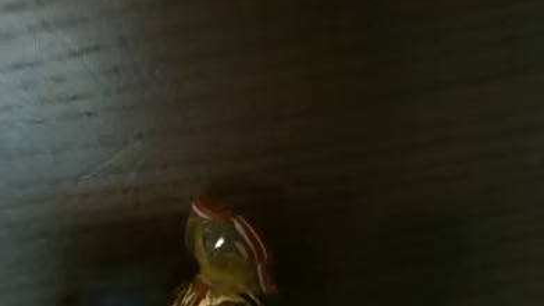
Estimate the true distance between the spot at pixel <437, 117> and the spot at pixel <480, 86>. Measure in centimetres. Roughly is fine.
1 centimeter.

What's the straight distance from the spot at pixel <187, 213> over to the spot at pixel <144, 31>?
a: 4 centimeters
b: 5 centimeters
a: 4 centimeters

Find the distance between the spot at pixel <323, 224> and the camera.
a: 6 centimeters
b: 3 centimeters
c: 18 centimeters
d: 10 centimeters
d: 10 centimeters

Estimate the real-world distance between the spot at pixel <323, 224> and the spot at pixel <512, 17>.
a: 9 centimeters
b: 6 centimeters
b: 6 centimeters

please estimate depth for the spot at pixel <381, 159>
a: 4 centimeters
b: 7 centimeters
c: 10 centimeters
c: 10 centimeters

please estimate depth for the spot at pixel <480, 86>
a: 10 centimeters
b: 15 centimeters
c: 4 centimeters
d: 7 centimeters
a: 10 centimeters

